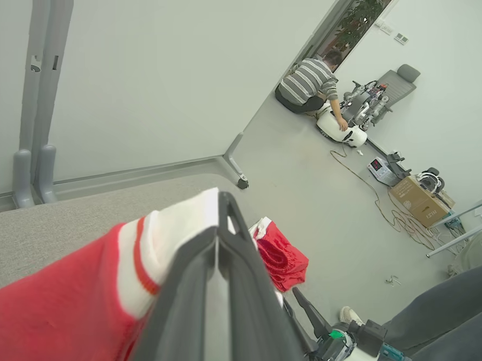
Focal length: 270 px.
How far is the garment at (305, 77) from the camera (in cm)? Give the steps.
True span ≈ 39.2 cm
Edges: (303, 60), (309, 97)
Span in the image = sqrt((309 - 303)^2 + (97 - 60)^2) = 37 px
Distance = focal length * true span / span in the image = 270 * 39.2 / 37 = 286.1 cm
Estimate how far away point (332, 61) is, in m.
3.332
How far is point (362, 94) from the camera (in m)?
3.034
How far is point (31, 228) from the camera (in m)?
0.404
